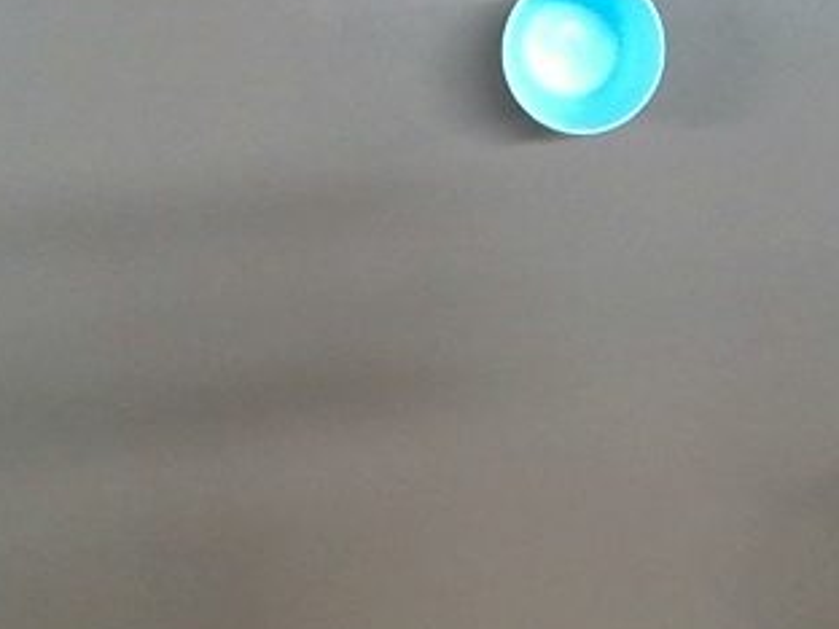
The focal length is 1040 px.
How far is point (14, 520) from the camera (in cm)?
63.3
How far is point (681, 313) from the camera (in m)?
0.606
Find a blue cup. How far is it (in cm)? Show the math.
Pixel: (587, 41)
Opposite edges: (504, 51), (662, 51)
Span in pixels = 662 - 504 = 158 px
Real span ≈ 8.1 cm
Depth = focal length × real span / span in pixels = 1040 × 8.1 / 158 = 53.3 cm
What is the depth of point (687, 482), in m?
0.635
